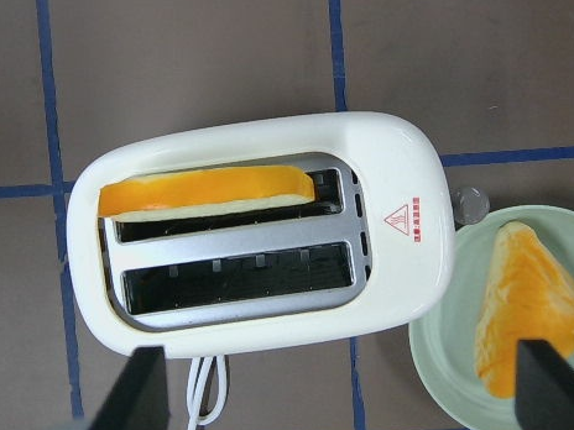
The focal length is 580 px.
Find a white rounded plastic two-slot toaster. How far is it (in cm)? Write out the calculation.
Position in the image: (350, 263)
Edge pixels: (70, 262), (451, 208)
Apparent span = √((451 − 70)² + (262 − 208)²) = 385 px
True span ≈ 21.7 cm
Depth = focal length × true span / apparent span = 580 × 21.7 / 385 = 32.7 cm
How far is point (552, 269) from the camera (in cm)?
45.1
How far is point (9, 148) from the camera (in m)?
0.488
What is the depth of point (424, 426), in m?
0.498
